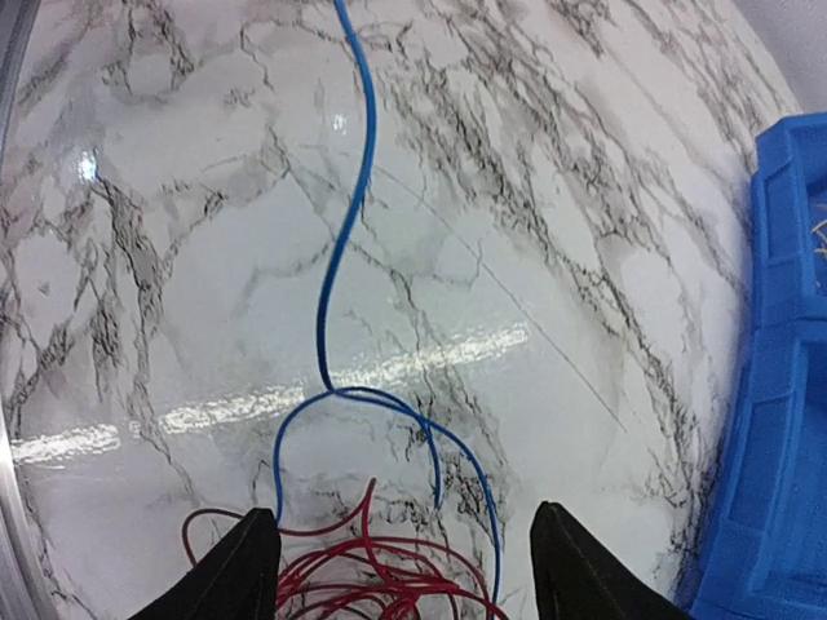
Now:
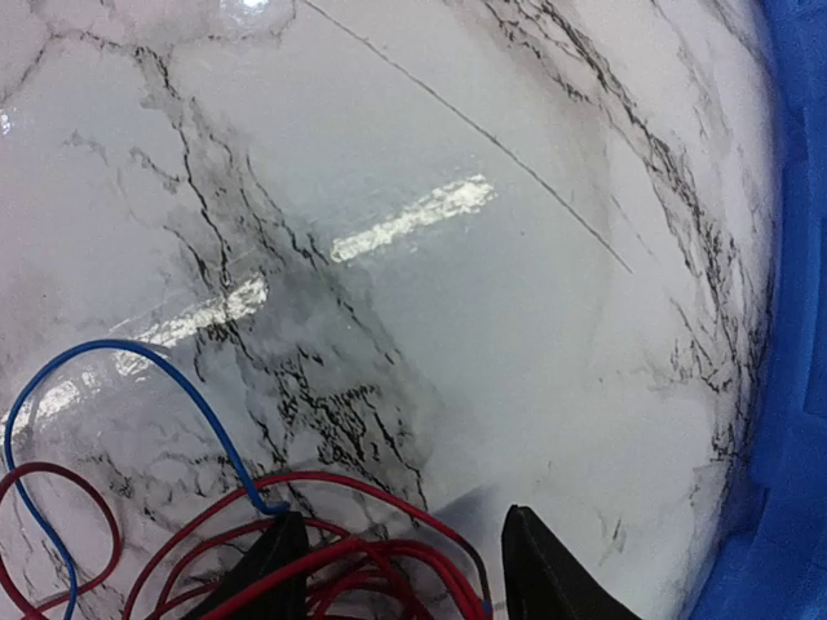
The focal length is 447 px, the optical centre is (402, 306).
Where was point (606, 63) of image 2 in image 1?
[632, 312]
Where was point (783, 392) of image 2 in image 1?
[719, 509]
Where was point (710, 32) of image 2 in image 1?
[704, 279]
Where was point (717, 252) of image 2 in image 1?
[683, 423]
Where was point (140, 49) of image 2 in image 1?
[393, 271]
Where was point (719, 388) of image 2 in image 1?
[676, 504]
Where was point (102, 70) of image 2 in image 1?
[370, 277]
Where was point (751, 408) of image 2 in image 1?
[700, 521]
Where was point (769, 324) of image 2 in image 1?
[717, 470]
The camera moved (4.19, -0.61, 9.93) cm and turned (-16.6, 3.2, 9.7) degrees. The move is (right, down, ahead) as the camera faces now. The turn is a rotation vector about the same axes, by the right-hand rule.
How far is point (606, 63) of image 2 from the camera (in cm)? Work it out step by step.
Same point in image 1: (632, 312)
Lens distortion: too large to triangulate
Estimated depth ~ 11.0 cm
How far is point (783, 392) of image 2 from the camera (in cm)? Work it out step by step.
Same point in image 1: (719, 509)
Lens distortion: too large to triangulate
Estimated depth ~ 11.1 cm
